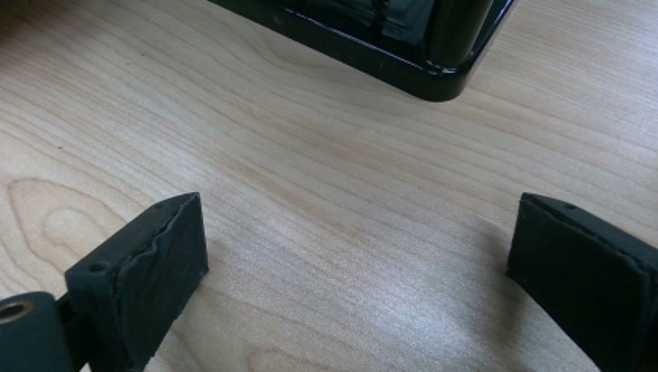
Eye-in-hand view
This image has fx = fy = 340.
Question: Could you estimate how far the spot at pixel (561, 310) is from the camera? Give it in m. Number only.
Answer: 0.072

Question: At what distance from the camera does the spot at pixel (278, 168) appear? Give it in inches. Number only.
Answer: 4.4

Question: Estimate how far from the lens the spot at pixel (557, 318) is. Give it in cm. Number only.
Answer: 7.2

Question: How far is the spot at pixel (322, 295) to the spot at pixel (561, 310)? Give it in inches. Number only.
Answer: 2.2

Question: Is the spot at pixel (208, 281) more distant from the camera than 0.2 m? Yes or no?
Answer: No.

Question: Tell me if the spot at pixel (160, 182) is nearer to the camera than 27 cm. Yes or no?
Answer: Yes.

